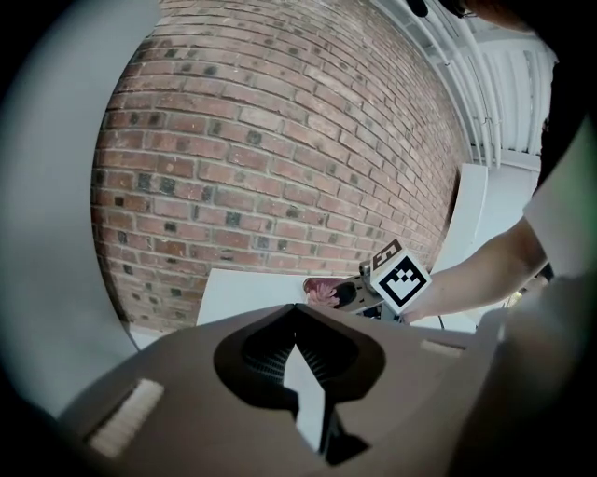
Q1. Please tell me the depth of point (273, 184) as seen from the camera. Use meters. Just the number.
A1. 0.391

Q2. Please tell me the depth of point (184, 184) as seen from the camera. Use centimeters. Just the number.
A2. 30.4

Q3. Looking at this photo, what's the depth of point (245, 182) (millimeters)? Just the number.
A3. 362

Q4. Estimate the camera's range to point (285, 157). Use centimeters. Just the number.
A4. 37.5

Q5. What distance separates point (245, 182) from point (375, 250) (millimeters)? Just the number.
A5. 659

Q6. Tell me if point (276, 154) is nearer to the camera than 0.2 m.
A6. Nope

